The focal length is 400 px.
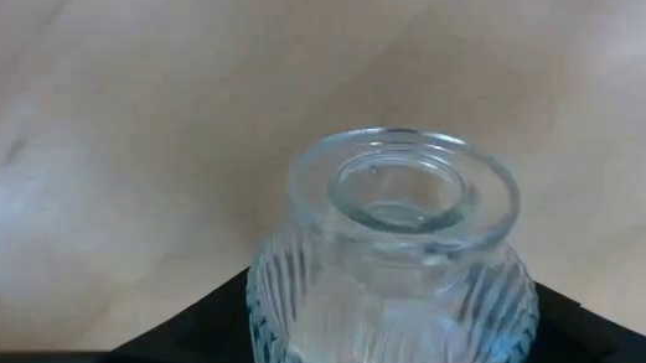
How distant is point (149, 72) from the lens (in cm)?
8.9

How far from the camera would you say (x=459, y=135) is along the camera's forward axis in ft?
0.35

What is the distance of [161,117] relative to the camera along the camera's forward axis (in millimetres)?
94

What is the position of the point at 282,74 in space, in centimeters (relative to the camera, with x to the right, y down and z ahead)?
(-0.9, -2.4, 9.3)

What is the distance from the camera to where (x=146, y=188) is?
10.3 cm

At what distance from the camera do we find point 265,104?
0.10 meters

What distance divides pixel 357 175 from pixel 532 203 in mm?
59

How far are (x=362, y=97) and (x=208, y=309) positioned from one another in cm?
5.9

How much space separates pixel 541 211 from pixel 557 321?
0.07 m

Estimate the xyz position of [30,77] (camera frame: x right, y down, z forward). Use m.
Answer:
(-0.062, -0.022, 0.087)

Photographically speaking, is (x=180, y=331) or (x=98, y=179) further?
(x=98, y=179)

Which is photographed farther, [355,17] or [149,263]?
[149,263]

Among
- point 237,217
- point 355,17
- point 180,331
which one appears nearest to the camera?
point 180,331

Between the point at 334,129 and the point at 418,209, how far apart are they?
3.1 cm

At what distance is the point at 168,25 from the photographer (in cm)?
8.5

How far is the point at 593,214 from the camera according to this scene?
0.13 meters

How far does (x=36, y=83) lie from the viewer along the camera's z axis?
0.09 m

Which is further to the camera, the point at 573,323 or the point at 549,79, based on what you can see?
the point at 549,79

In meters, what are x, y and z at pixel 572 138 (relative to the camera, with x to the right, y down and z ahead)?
(0.071, -0.012, 0.112)

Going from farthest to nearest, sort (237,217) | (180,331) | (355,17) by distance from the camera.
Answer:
1. (237,217)
2. (355,17)
3. (180,331)

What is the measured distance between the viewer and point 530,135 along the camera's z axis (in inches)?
4.32

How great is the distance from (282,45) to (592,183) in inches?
4.01

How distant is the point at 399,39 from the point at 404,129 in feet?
0.07
